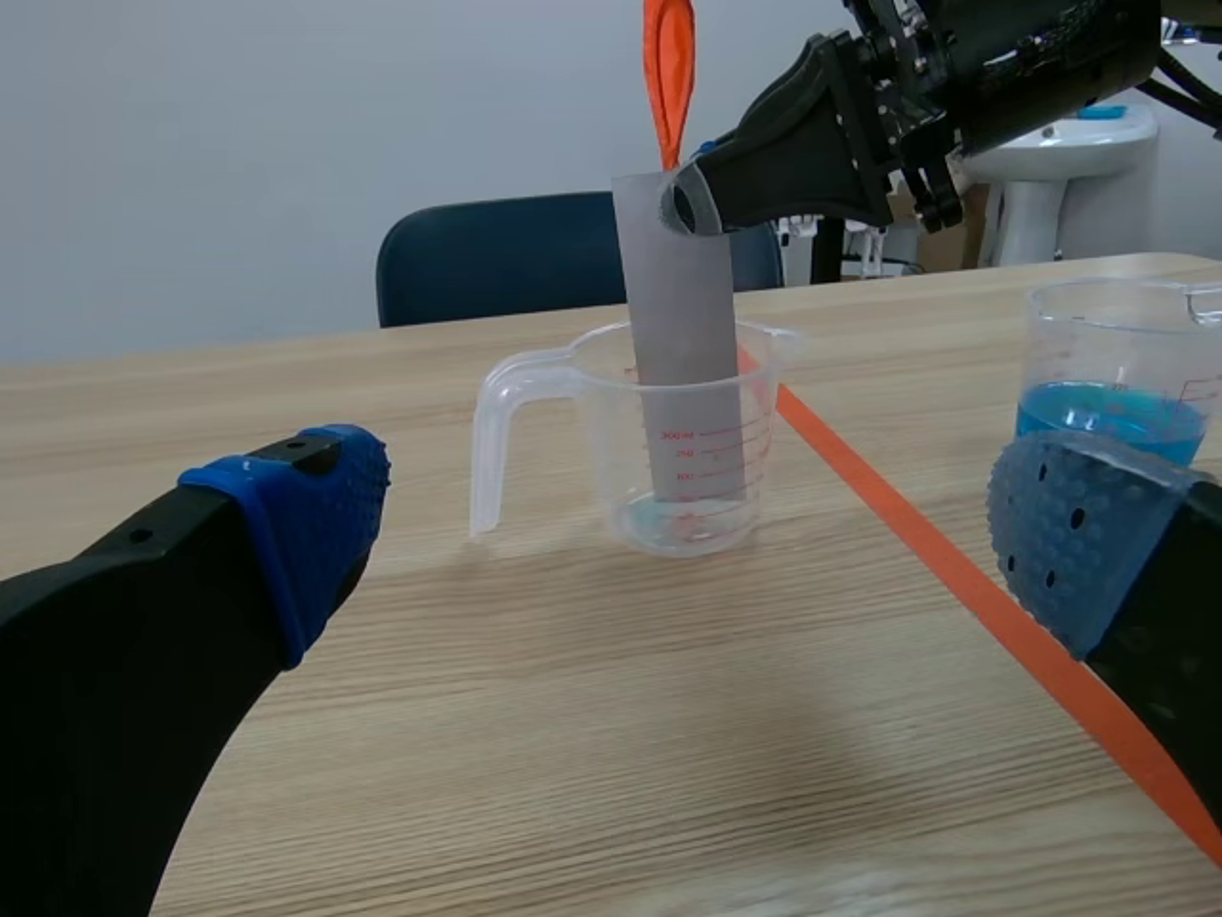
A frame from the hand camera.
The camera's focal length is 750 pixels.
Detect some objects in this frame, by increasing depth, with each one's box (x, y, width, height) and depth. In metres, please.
- orange tape strip: [779, 386, 443, 479]; 0.253 m
- clear plastic measuring cup: [1016, 279, 206, 185]; 0.301 m
- clear plastic measuring cup: [470, 323, 332, 235]; 0.309 m
- dark blue chair: [376, 193, 407, 134]; 0.728 m
- white pedestal sink: [964, 105, 195, 161]; 1.511 m

